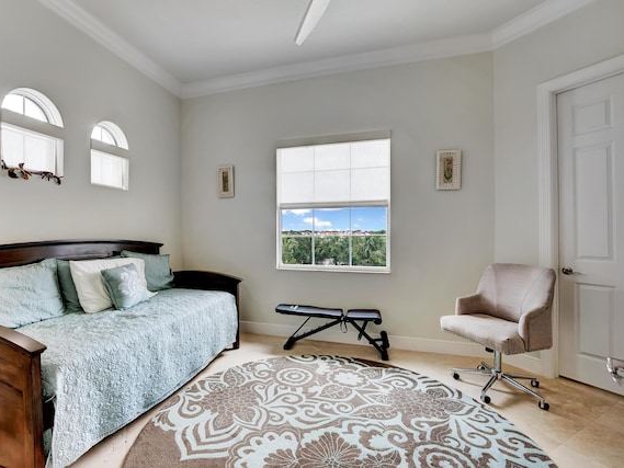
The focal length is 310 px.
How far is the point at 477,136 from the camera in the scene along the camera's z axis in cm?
292

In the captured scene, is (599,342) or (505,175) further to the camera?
(505,175)

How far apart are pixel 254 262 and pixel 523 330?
8.30 feet

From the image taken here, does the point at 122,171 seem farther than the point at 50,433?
Yes

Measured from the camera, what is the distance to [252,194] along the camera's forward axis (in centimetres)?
352

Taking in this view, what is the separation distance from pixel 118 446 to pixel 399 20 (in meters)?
3.65

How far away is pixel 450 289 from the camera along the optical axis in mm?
2993

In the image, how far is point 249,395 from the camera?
2.18 metres

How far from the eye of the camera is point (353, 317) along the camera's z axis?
2.87m

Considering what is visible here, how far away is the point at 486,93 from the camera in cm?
291

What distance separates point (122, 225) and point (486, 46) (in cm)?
386

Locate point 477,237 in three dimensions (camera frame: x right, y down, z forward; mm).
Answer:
(1547, 31, 2935)

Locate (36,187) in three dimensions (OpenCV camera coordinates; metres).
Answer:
(-2.07, -0.35, 2.26)

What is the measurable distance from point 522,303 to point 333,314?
1535 mm

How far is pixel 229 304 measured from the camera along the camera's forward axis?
115 inches

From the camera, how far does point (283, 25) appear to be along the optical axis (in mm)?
2705

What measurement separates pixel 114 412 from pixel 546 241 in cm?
323

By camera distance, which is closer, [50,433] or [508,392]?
[50,433]

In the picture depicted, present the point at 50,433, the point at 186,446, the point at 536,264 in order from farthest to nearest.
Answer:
1. the point at 536,264
2. the point at 186,446
3. the point at 50,433

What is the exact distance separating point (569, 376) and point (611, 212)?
1.30 meters

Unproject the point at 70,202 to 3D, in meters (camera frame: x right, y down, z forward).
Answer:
(-2.02, -0.27, 2.52)

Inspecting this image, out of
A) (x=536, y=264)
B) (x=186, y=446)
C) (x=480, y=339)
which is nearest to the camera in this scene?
(x=186, y=446)

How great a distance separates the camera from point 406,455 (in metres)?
1.62
